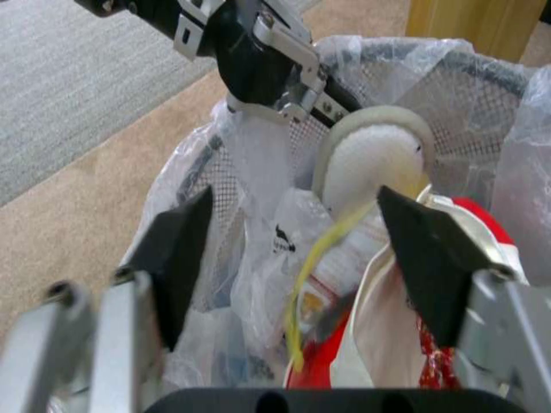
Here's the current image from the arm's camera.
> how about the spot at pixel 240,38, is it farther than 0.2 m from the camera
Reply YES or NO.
NO
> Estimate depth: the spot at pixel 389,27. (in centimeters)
77.7 cm
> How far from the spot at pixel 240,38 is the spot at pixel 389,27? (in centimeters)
80.1 cm
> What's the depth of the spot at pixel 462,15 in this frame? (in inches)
11.3 in
